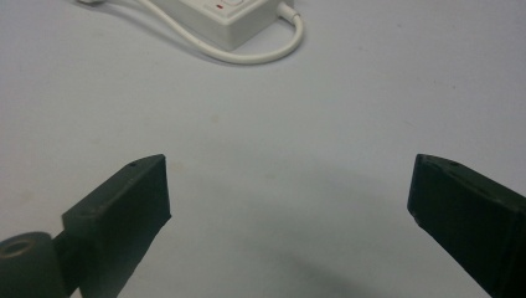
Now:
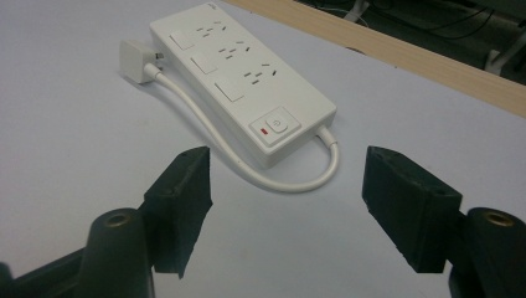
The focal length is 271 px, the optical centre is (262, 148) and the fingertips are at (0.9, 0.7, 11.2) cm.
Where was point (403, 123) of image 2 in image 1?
out of view
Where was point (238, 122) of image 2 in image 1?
[192, 5]
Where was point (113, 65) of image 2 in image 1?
out of view
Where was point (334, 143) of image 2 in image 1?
[296, 15]
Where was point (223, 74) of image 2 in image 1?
out of view
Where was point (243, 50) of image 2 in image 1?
out of view
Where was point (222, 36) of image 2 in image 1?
out of view
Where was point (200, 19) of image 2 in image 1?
out of view
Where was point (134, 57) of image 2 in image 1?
out of view
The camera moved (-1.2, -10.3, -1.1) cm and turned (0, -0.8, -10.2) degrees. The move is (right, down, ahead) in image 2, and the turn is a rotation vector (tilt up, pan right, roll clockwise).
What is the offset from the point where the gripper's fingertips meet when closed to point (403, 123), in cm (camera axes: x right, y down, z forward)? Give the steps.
Same point in image 1: out of view, so can't triangulate
Estimated depth ≈ 27.5 cm
Right of the camera ≈ 14.5 cm
Down from the camera ≈ -2.6 cm
From the fingertips = (right, down, depth) - fingertips = (14.5, -2.6, 27.5) - (0.9, 0.7, 11.2) = (13.6, -3.3, 16.3) cm
Between the fingers? no
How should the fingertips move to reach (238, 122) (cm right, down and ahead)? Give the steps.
Same point in image 1: (192, 5)
Lens distortion: small
With the camera's turn undone = (192, 5) rotated by (0, 0.8, 10.2) degrees = (222, -4)
Parallax in y = -4 - 122 = -126 px
Pixels from centre = -4 - 148 = -152 px
Depth = (focal length * move down - pixels from centre * move ahead) / parallax = (271 * (-10.3) - (-152) * (-1.1)) / (-126) = (-2791.3 - 167.2) / (-126) = -2958.5 / (-126) = 23.5 cm
Right of the camera = (x - centre x) * depth / focal length = (238 - 262) * 23.5 / 271 = -2.1 cm
Down from the camera = (y - centre y) * depth / focal length = (122 - 148) * 23.5 / 271 = -2.3 cm
From the fingertips = (right, down, depth) - fingertips = (-2.1, -2.3, 23.5) - (0.9, 0.7, 11.2) = (-3.0, -3.0, 12.3) cm
Between the fingers? no
